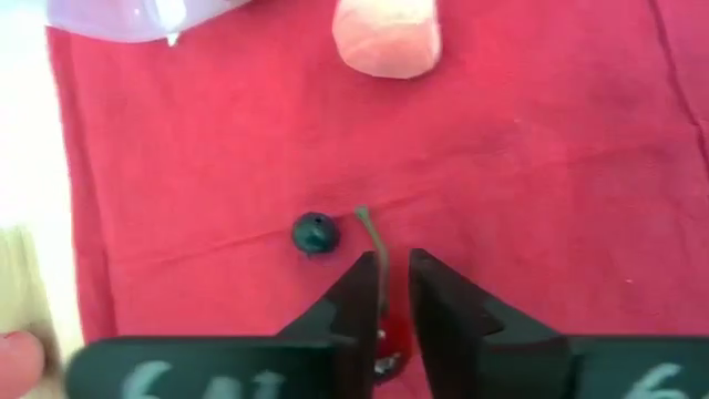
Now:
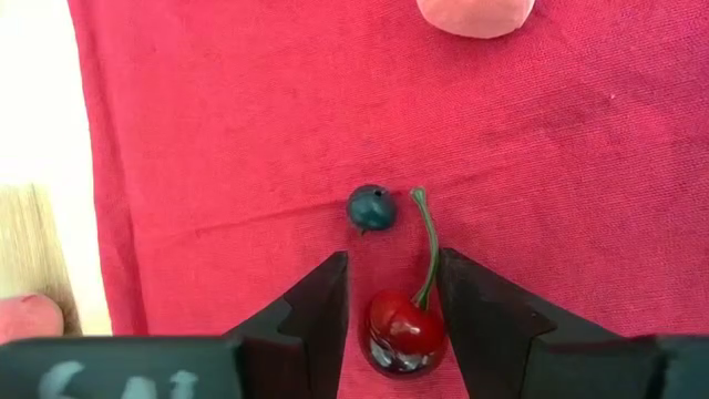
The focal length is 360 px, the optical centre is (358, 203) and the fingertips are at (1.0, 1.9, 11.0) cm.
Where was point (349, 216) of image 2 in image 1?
[294, 243]
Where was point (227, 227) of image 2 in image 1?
[191, 258]
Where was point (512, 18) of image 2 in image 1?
[424, 61]
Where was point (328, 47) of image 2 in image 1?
[272, 91]
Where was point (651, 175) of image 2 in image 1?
[553, 190]
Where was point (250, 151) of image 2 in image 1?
[210, 188]
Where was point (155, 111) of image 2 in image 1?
[127, 155]
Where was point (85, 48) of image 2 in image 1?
[66, 105]
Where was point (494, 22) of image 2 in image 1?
[409, 65]
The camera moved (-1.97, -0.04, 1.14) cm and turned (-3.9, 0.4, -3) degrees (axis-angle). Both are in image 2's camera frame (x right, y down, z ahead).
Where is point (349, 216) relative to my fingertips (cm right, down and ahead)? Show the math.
Match in image 1: (294, 243)
Lens distortion: small
Without the rotation = (294, 243) rotated by (3.9, -0.4, 3) degrees = (290, 215)
Disparity in x = 290 − 349 = -59 px
Pixels from centre = 290 − 358 = -68 px
Depth = (focal length × move right − pixels from centre × move ahead) ÷ disparity = (360 × (-1.97) − (-68) × 1.14) ÷ (-59) = (-709.2 − (-77.52)) ÷ (-59) = -631.68 ÷ (-59) = 10.7 cm
Right of the camera = (x − centre x) × depth ÷ focal length = (349 − 358) × 10.7 ÷ 360 = -0.3 cm
Down from the camera = (y − centre y) × depth ÷ focal length = (216 − 203) × 10.7 ÷ 360 = 0.4 cm
From the fingertips = (right, down, depth) − fingertips = (-0.3, 0.4, 10.7) − (1.0, 1.9, 11.0) = (-1.3, -1.5, -0.3) cm
Would closing now pinch that exact spot? maybe
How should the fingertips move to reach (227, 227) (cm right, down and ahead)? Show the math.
Match in image 1: (191, 258)
Lens distortion: small
Without the rotation = (191, 258) rotated by (3.9, -0.4, 3) degrees = (187, 224)
Disparity in x = 187 − 227 = -40 px
Pixels from centre = 187 − 358 = -171 px
Depth = (focal length × move right − pixels from centre × move ahead) ÷ disparity = (360 × (-1.97) − (-171) × 1.14) ÷ (-40) = (-709.2 − (-194.94)) ÷ (-40) = -514.26 ÷ (-40) = 12.9 cm
Right of the camera = (x − centre x) × depth ÷ focal length = (227 − 358) × 12.9 ÷ 360 = -4.7 cm
Down from the camera = (y − centre y) × depth ÷ focal length = (227 − 203) × 12.9 ÷ 360 = 0.9 cm
From the fingertips = (right, down, depth) − fingertips = (-4.7, 0.9, 12.9) − (1.0, 1.9, 11.0) = (-5.7, -1.0, 1.9) cm
Would closing now pinch that exact spot? no
